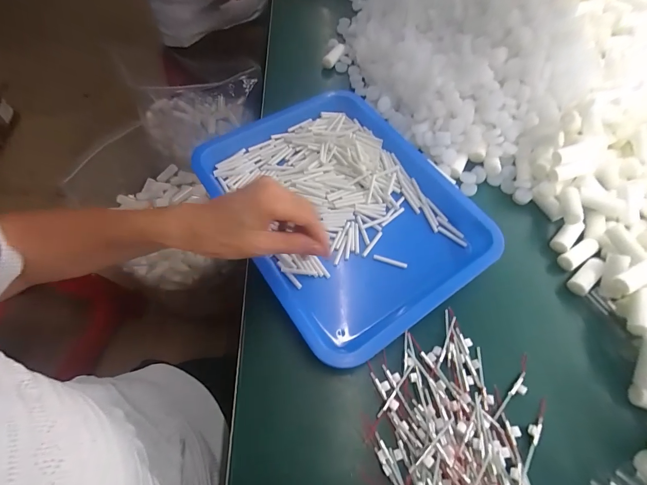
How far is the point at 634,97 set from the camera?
49.0 cm

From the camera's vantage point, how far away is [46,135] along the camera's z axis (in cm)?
160.3

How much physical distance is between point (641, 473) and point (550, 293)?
0.180 meters

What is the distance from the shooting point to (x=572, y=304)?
1.270 ft

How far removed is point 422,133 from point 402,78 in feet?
0.331

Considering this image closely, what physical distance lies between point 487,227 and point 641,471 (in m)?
0.260

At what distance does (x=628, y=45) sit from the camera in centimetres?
57.5

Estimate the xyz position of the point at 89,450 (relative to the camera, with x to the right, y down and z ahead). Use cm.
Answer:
(-15.0, 13.3, 20.6)

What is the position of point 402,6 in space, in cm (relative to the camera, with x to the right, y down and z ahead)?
(13.5, -40.3, 54.9)

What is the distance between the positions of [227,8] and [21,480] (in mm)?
956

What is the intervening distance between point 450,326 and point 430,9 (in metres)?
0.510

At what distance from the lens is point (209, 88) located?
803mm

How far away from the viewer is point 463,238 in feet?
1.313

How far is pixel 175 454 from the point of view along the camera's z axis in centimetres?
32.6

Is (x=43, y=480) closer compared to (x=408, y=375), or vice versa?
(x=43, y=480)

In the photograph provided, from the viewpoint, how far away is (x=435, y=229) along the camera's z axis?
0.408 meters

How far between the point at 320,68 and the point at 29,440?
58.5 centimetres

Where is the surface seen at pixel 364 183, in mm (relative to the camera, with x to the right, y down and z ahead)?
(54, -77, 420)

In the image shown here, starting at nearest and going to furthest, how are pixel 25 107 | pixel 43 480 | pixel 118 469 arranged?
pixel 43 480
pixel 118 469
pixel 25 107

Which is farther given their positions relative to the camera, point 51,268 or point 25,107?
point 25,107

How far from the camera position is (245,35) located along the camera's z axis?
0.864 metres

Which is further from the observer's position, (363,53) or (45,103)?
(45,103)

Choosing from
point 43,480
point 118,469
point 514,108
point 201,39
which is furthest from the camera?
point 201,39
